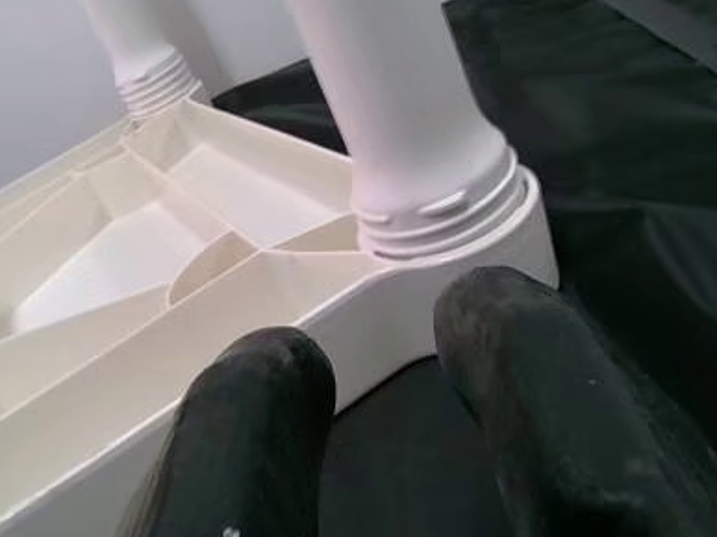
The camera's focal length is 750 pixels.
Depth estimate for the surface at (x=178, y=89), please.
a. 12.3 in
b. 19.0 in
b.

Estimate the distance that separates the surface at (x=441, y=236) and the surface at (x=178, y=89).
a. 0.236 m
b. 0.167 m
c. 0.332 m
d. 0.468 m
c.

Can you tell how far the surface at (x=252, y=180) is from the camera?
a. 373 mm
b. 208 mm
a.

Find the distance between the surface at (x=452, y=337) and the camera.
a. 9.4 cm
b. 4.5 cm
a.

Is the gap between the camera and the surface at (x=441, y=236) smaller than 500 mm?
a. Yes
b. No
a.

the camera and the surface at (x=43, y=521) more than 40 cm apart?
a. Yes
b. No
b.

